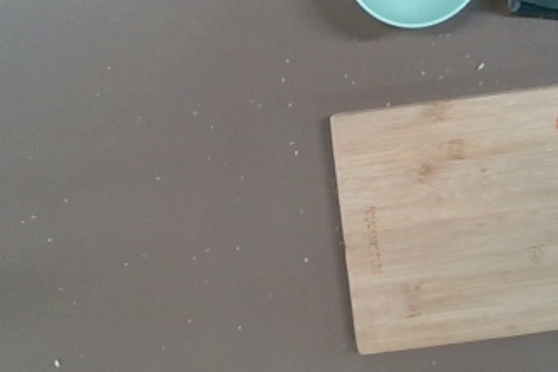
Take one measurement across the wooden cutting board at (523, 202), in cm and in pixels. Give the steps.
Real size ≈ 23.7 cm
Opposite edges: (509, 92), (540, 330)
Size in pixels = √((540 - 509)² + (330 - 92)²) = 240 px
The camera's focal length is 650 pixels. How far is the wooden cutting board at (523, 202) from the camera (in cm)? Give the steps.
Depth = focal length × real size / size in pixels = 650 × 23.7 / 240 = 64.2 cm
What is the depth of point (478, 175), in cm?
59.6
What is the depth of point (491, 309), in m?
0.63
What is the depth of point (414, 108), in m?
0.58
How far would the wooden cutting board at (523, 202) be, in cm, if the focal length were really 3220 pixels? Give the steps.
Depth = focal length × real size / size in pixels = 3220 × 23.7 / 240 = 318.0 cm
